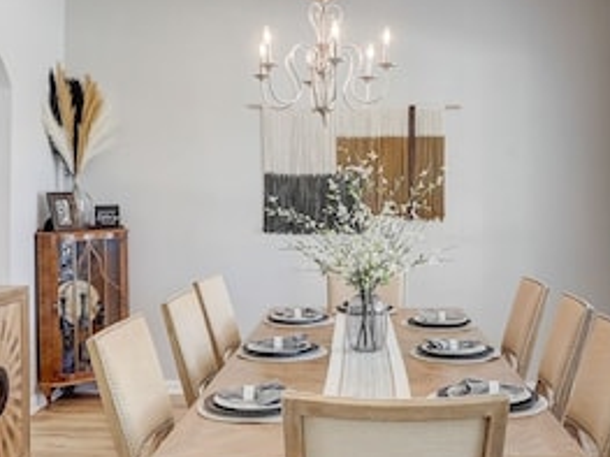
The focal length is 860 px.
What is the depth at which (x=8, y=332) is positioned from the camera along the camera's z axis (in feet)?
12.9

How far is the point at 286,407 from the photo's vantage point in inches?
73.1

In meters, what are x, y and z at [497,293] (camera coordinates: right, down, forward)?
(1.28, 0.43, 5.67)

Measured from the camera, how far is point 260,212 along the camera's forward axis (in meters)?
5.75

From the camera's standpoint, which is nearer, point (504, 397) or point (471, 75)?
point (504, 397)

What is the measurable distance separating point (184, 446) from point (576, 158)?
415 centimetres

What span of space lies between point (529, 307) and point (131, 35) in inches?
132

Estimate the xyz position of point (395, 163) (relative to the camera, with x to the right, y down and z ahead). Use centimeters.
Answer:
(61, -43, 568)

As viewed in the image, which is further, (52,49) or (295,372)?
(52,49)

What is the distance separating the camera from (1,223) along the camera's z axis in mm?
4994

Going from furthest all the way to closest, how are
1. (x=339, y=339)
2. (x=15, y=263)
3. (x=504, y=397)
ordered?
1. (x=15, y=263)
2. (x=339, y=339)
3. (x=504, y=397)

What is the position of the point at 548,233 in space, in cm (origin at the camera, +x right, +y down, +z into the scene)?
(162, 3, 564)

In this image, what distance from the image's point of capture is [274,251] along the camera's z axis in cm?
575

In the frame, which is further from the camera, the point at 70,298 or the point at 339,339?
the point at 70,298

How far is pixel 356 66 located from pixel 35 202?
7.16 feet

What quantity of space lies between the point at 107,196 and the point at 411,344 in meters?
3.05

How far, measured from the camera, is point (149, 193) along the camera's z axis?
5.80m

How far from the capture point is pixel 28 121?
525 cm

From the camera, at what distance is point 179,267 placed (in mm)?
5810

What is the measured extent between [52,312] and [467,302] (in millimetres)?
2622

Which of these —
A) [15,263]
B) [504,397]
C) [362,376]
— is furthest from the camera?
[15,263]

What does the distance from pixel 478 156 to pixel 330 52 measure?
7.71ft

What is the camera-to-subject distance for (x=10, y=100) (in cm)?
501
